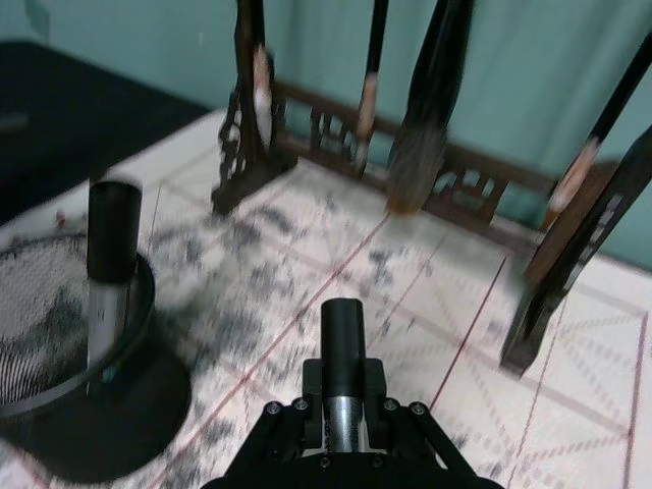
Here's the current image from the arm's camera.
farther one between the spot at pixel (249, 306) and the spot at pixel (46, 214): spot at pixel (46, 214)
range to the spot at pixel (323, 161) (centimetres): 29.7
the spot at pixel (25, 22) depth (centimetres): 58.3
